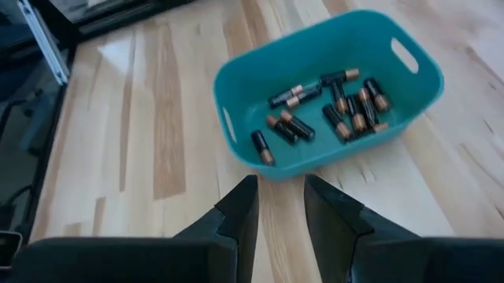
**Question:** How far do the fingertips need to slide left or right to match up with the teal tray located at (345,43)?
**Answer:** right: 97mm

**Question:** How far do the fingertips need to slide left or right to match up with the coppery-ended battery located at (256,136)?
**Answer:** left: 12mm

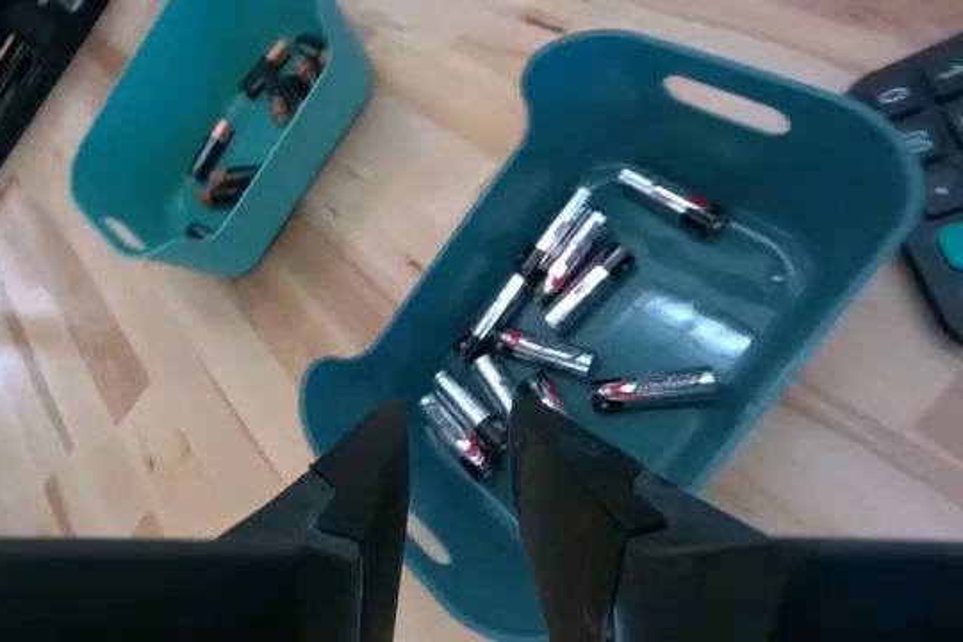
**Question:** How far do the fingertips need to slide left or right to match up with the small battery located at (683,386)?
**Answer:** right: 103mm

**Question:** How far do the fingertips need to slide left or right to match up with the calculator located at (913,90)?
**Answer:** right: 181mm

